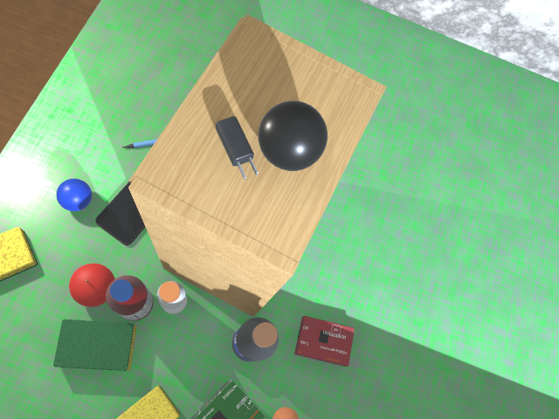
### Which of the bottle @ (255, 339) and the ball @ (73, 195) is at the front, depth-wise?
The bottle, by the look of it.

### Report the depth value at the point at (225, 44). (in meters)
Roughly 0.515 m from the viewpoint.

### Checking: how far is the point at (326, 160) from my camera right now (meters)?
0.488 m, roughly.

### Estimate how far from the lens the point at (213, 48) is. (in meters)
0.978 m.

